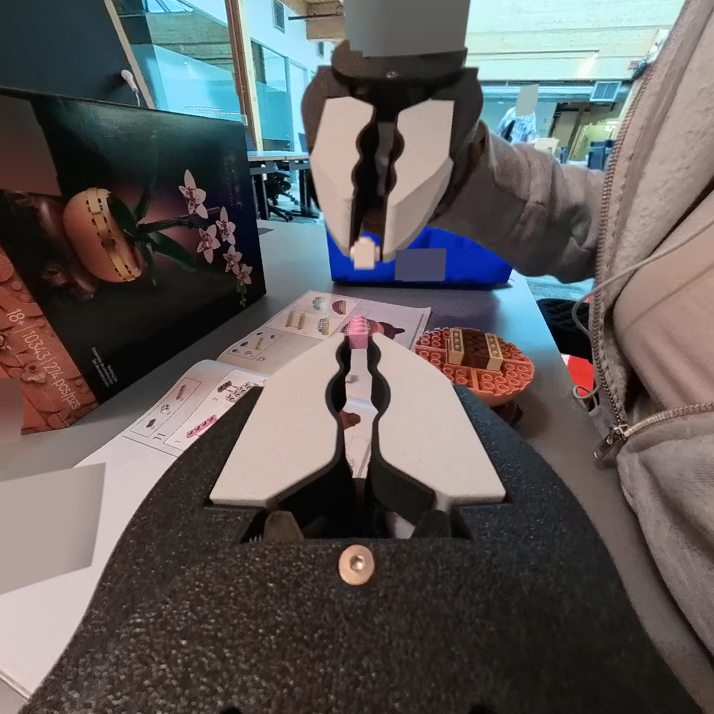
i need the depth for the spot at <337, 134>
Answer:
About 5.6 in.
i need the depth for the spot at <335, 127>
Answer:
About 5.7 in.
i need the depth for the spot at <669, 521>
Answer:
About 5.5 in.
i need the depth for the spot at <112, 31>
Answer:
About 12.3 in.
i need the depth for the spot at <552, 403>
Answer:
About 9.9 in.
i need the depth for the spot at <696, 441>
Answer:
About 5.2 in.
